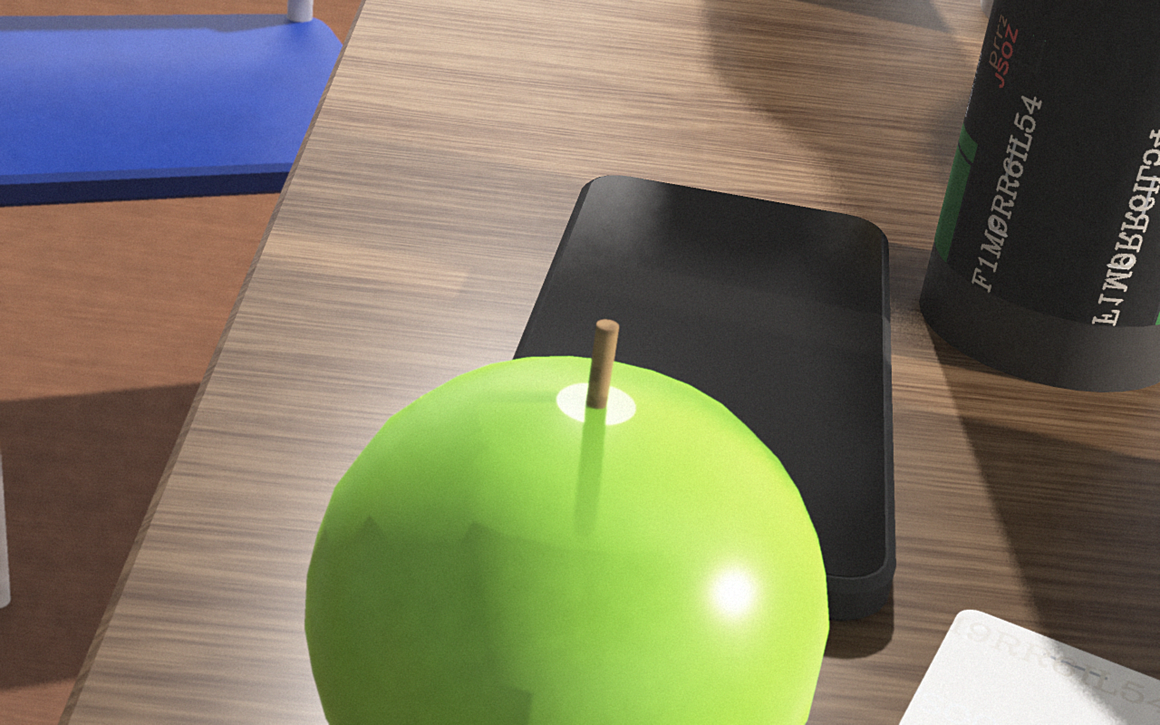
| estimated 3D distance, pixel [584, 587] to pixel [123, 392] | 1.879 m. |
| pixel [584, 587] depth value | 0.169 m. |
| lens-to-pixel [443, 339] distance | 0.313 m. |
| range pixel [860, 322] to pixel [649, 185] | 0.069 m. |
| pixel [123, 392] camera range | 1.966 m. |
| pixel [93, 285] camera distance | 2.188 m. |
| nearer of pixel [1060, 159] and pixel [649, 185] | Pixel [1060, 159]. |
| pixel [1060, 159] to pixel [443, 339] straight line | 0.121 m. |
